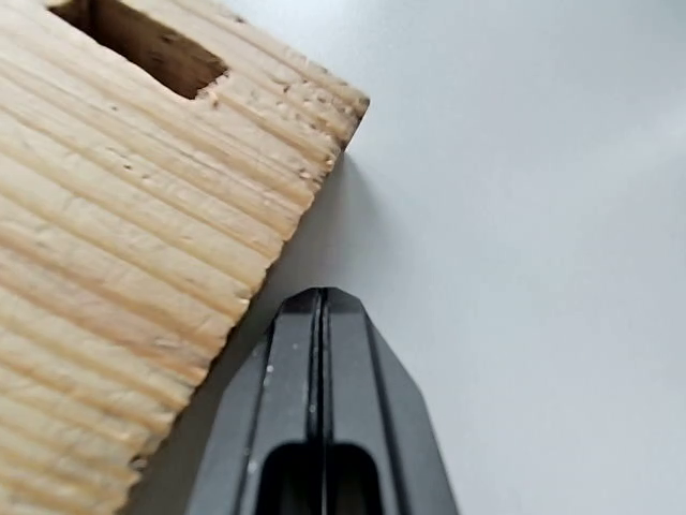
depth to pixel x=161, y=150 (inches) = 3
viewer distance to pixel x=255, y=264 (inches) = 3
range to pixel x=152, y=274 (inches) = 3
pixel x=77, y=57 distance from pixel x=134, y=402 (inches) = 3
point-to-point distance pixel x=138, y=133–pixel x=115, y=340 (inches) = 2
